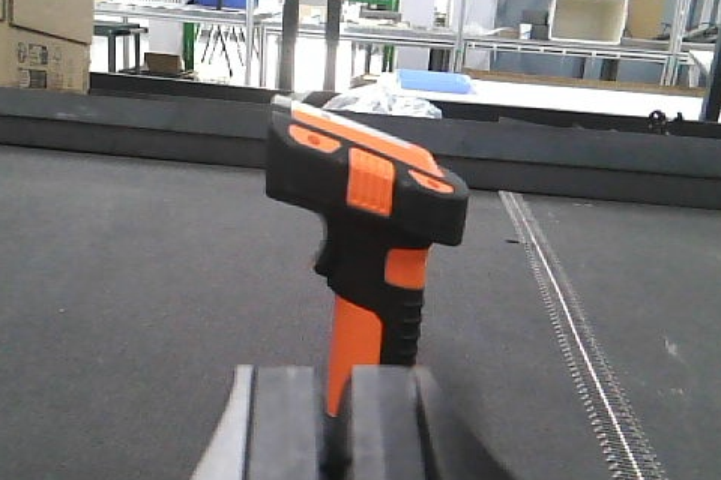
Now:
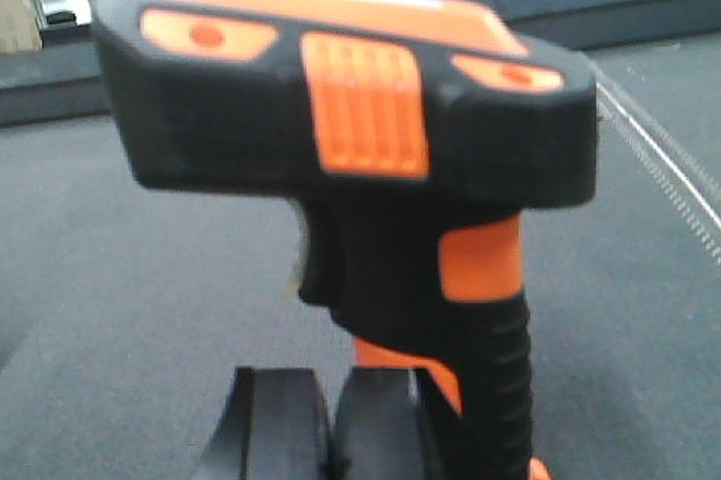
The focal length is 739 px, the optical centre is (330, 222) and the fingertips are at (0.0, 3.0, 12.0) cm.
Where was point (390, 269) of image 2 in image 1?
[362, 260]
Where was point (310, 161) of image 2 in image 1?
[343, 198]
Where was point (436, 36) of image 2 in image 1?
[405, 160]
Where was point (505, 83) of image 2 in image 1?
[428, 185]
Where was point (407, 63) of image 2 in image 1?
[390, 168]
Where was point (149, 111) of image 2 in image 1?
[285, 164]
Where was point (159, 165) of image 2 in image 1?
[283, 187]
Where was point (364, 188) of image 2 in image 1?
[360, 216]
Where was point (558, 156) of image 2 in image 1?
[445, 220]
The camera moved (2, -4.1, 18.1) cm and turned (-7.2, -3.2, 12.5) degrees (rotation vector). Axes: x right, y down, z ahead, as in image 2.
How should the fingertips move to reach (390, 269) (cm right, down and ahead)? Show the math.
In image 1: (362, 260)
Lens distortion: small
Without the rotation = (362, 260) rotated by (7.2, 3.2, -12.5) degrees = (401, 155)
Disparity in y = 155 - 269 = -114 px
Pixels from centre = 155 - 222 = -67 px
Depth = (focal length · move down - pixels from centre · move ahead) / disparity = (739 · (-4.1) - (-67) · 18.1) / (-114) = (-3029.9 - (-1212.7)) / (-114) = -1817.2 / (-114) = 15.9 cm
Right of the camera = (x - centre x) · depth / focal length = (390 - 330) · 15.9 / 739 = 1.3 cm
Down from the camera = (y - centre y) · depth / focal length = (269 - 222) · 15.9 / 739 = 1.0 cm
From the fingertips = (right, down, depth) - fingertips = (1.3, 1.0, 15.9) - (0.0, 3.0, 12.0) = (1.3, -2.0, 3.9) cm
Between the fingers? no
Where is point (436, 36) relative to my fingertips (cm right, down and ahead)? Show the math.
In image 1: (405, 160)
Lens distortion: small
Without the rotation = (405, 160) rotated by (7.2, 3.2, -12.5) degrees = (423, 45)
Disparity in x = 423 - 436 = -13 px
Pixels from centre = 423 - 330 = 93 px
Depth = (focal length · move right - pixels from centre · move ahead) / disparity = (739 · 2 - 93 · 18.1) / (-13) = (1478 - 1683.3) / (-13) = -205.3 / (-13) = 15.8 cm
Right of the camera = (x - centre x) · depth / focal length = (436 - 330) · 15.8 / 739 = 2.3 cm
Down from the camera = (y - centre y) · depth / focal length = (36 - 222) · 15.8 / 739 = -4.0 cm
From the fingertips = (right, down, depth) - fingertips = (2.3, -4.0, 15.8) - (0.0, 3.0, 12.0) = (2.3, -7.0, 3.8) cm
Between the fingers? no
